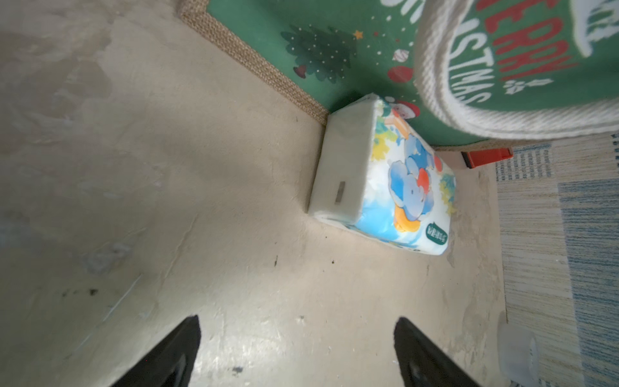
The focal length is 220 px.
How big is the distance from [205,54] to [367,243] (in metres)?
0.203

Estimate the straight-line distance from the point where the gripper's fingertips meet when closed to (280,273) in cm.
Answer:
6.7

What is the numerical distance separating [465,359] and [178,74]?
51.6cm

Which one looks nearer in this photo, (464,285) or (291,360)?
(291,360)

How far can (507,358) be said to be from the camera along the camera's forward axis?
42.2 centimetres

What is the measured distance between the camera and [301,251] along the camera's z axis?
0.173 m

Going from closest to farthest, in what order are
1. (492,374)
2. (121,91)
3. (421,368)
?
(421,368), (121,91), (492,374)

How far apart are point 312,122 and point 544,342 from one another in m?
0.715

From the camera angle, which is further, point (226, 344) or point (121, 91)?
point (226, 344)

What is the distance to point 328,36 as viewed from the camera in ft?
0.435

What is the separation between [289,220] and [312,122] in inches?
3.17

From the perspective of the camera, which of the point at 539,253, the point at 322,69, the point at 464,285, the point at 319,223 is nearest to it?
the point at 322,69

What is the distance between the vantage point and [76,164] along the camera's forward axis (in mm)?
102

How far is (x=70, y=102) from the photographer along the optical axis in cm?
10.2

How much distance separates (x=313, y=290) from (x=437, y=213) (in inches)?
5.04

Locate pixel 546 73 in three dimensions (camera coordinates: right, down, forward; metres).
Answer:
(0.133, -0.058, 0.116)

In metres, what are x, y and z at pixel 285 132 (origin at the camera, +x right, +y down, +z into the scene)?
(-0.011, -0.041, 0.169)

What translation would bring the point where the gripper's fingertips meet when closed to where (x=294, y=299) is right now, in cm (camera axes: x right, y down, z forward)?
(-0.4, 3.0, 7.2)

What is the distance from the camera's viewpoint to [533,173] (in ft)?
1.733

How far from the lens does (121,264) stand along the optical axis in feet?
0.357

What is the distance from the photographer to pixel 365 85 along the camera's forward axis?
0.161m

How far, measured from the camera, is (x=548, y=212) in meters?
0.502

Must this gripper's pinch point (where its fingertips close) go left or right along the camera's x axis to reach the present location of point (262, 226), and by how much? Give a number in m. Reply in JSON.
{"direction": "left", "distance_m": 0.027}

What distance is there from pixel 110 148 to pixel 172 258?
6.2 cm

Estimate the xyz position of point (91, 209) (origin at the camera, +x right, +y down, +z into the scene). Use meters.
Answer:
(-0.100, 0.010, 0.104)

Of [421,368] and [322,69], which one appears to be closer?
[421,368]

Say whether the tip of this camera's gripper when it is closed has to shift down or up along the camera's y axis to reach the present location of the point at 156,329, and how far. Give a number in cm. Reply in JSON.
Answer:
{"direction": "down", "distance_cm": 2.0}
